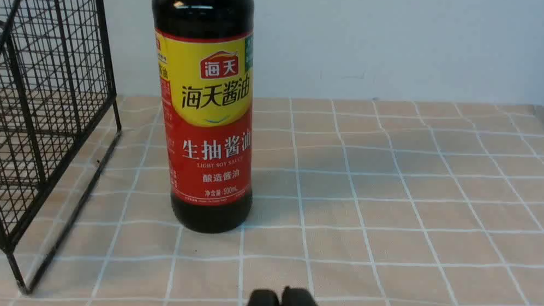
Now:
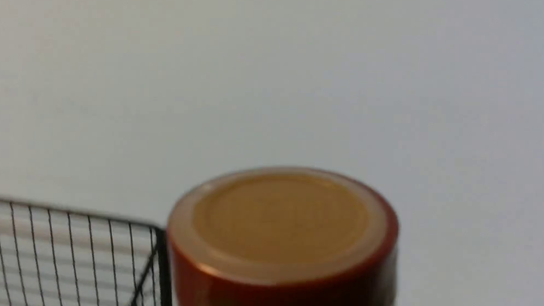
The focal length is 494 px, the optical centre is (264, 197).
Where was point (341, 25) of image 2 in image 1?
out of view
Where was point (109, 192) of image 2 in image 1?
out of view
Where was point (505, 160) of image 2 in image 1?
out of view
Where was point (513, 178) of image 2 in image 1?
out of view
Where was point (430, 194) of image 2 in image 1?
out of view
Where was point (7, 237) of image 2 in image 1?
out of view
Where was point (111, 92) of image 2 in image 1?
out of view
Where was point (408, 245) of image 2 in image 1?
out of view
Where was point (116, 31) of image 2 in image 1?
out of view
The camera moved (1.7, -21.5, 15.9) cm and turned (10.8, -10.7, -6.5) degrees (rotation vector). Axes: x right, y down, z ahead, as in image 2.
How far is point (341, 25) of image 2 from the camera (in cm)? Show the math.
Same point in image 1: out of view, so can't triangulate
Estimated depth ~ 28.7 cm
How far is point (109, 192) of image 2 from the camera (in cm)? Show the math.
Same point in image 1: out of view, so can't triangulate
Estimated depth ~ 38.2 cm
